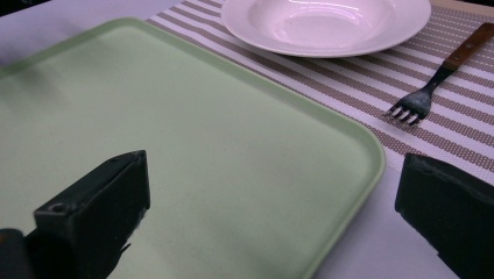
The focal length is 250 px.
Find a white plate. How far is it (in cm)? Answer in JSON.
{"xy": [311, 28], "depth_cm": 28.8}
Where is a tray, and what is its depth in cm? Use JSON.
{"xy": [266, 165], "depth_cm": 18.0}
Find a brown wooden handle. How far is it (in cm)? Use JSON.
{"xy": [474, 44], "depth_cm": 23.5}
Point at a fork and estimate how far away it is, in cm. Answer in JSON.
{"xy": [410, 109], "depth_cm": 20.2}
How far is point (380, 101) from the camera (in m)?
0.21
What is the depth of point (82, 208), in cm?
5.6
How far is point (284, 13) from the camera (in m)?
0.32
